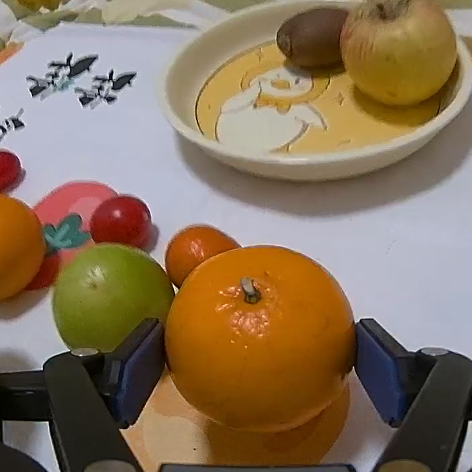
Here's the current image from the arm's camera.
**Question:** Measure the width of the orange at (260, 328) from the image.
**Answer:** 50 millimetres.

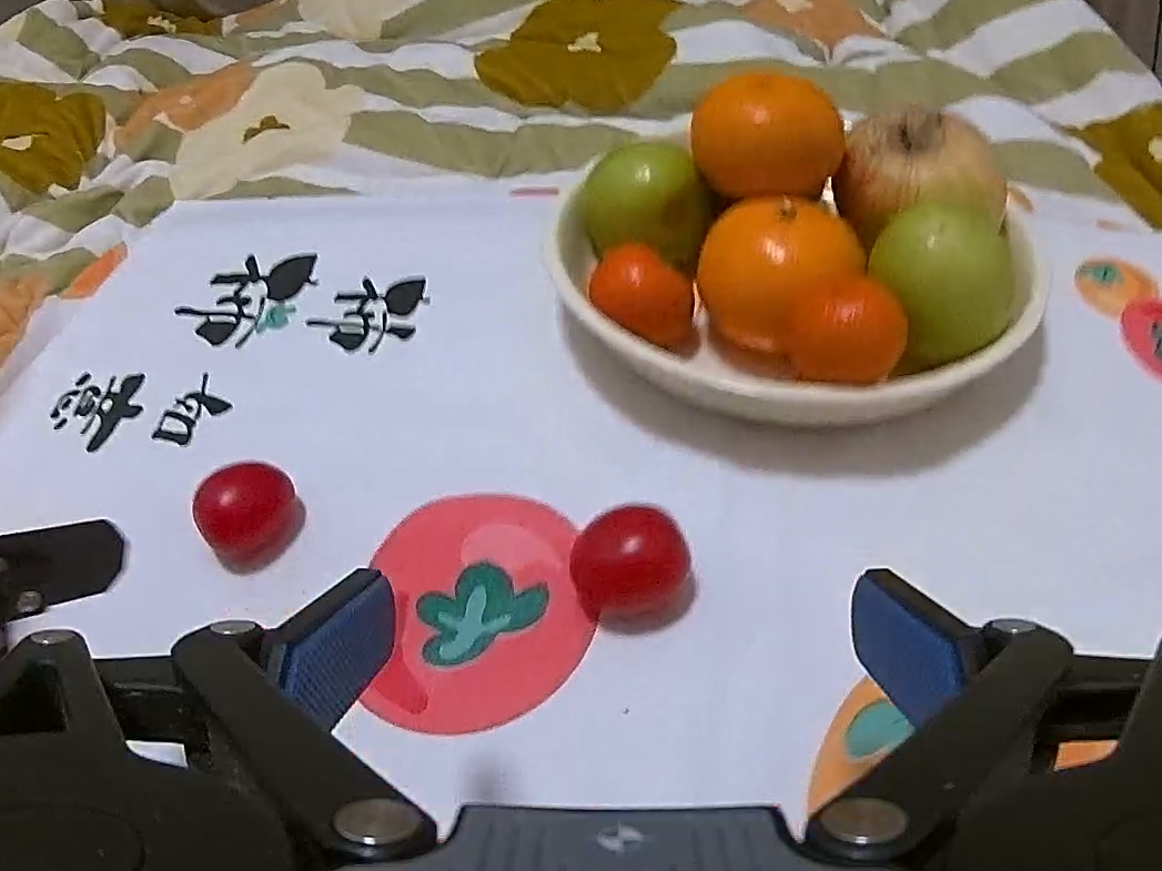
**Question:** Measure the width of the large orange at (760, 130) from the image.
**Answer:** 57 millimetres.

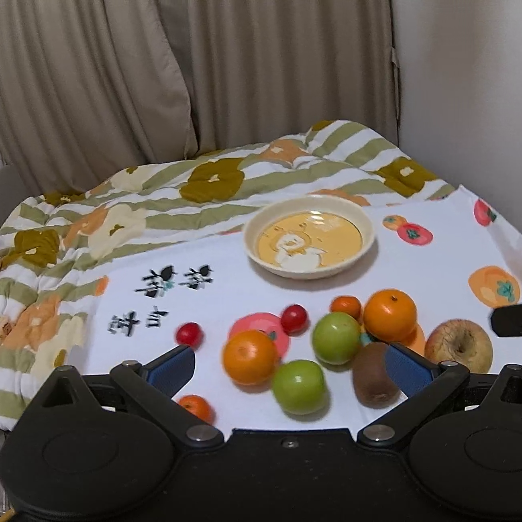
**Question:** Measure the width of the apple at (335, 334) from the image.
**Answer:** 48 millimetres.

